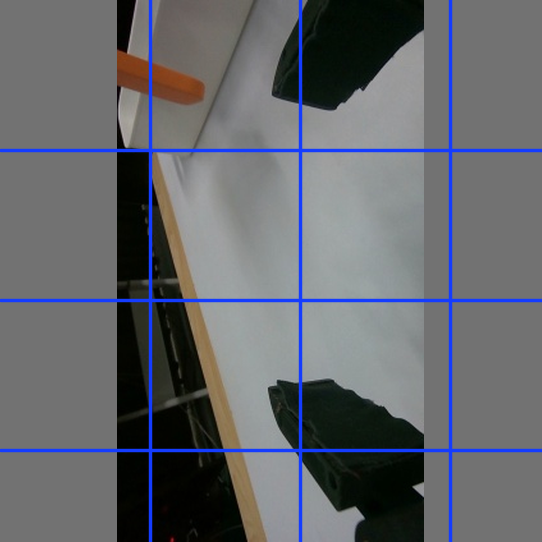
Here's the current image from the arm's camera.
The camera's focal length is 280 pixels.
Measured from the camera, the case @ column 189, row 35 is 30.7 cm away.
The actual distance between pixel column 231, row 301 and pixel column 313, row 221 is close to 16.3 cm.
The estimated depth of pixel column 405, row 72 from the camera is 18.5 cm.
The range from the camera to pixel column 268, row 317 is 30.0 cm.
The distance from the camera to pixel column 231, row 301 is 35.9 cm.
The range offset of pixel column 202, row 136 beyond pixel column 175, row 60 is 9.5 cm.
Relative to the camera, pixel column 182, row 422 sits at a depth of 190.6 cm.
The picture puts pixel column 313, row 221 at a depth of 25.0 cm.
